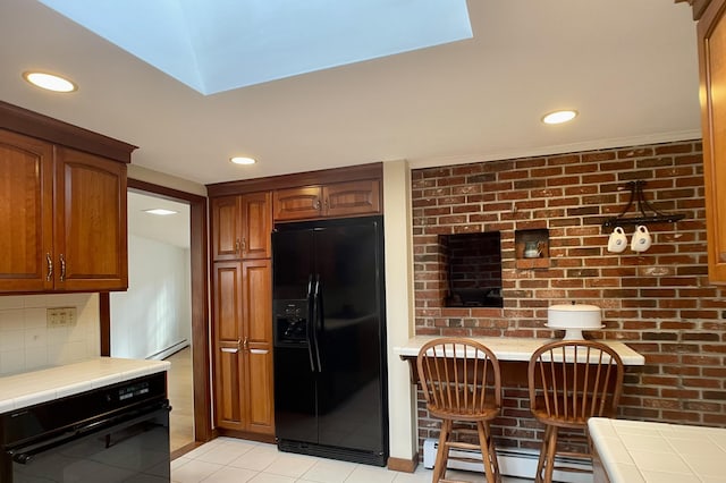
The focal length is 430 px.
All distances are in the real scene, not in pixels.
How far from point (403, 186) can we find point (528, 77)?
1.31m

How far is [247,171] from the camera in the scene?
3.11 meters

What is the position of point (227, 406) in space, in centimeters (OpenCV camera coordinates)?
(-108, 131, 342)

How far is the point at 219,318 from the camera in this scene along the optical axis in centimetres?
346

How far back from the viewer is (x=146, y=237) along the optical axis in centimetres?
683

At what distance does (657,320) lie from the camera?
8.18ft

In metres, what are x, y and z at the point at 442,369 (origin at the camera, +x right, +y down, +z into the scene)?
(0.47, 0.76, 2.55)

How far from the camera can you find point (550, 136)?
2469 millimetres

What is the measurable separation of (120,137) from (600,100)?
7.85 ft

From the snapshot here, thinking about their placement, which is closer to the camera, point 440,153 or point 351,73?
point 351,73

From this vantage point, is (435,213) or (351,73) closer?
(351,73)

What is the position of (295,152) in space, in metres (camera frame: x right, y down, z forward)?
(-0.42, -0.55, 2.66)

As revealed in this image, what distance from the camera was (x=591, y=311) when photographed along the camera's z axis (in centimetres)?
239

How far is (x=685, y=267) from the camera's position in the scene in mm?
2457

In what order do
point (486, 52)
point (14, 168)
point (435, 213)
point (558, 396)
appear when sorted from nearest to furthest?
point (486, 52)
point (14, 168)
point (558, 396)
point (435, 213)

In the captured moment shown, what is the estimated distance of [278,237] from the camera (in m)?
3.17

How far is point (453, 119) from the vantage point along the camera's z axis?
2139mm

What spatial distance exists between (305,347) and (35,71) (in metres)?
2.15

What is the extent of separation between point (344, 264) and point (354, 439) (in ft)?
3.88

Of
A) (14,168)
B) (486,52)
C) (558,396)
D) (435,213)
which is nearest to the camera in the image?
(486,52)

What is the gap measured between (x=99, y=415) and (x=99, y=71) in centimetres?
149

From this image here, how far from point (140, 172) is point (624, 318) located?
126 inches

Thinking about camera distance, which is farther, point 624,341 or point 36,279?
point 624,341
